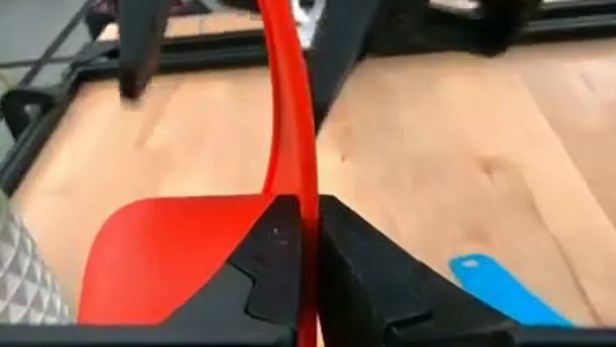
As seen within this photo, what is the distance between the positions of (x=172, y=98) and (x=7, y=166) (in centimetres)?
20.2

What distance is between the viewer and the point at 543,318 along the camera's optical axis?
0.328 meters

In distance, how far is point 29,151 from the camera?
545 mm

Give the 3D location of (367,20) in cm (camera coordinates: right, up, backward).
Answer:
(1.3, 3.5, -12.1)

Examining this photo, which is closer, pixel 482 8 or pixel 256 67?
pixel 482 8

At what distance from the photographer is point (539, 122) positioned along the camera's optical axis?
0.536 metres

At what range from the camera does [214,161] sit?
0.526m

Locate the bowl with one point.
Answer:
[289, 190]

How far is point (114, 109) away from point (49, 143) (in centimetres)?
8.7

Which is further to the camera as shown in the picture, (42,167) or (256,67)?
(256,67)

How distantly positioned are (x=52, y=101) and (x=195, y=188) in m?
0.251

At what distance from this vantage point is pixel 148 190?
50.0 centimetres

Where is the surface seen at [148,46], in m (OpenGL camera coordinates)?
(-0.033, 0.026, -0.104)

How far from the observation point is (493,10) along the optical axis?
0.608ft

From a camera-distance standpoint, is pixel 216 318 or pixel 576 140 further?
pixel 576 140

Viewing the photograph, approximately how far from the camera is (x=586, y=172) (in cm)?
47.7

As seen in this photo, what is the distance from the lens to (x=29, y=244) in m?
0.327

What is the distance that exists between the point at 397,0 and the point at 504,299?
9.75 inches
